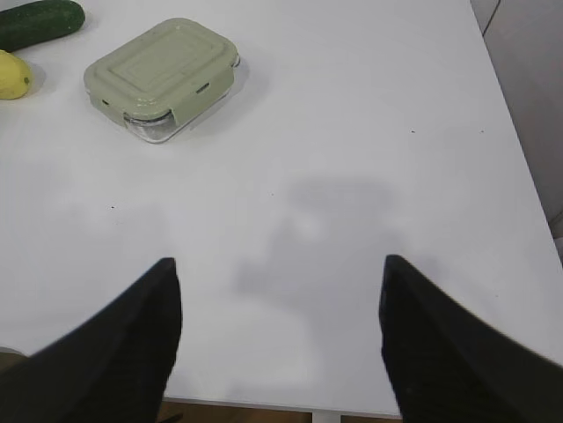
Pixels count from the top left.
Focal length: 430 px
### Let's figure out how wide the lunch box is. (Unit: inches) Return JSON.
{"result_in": 5.7}

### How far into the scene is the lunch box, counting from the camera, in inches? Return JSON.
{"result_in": 16.2}

